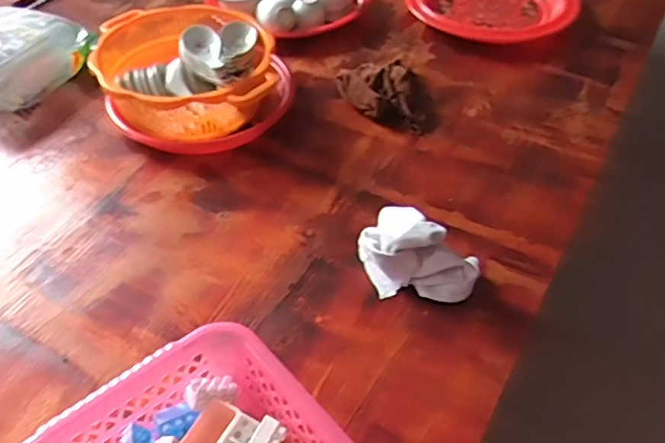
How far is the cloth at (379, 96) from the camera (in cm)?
73.4
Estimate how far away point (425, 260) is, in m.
0.52
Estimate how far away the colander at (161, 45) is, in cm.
72.4
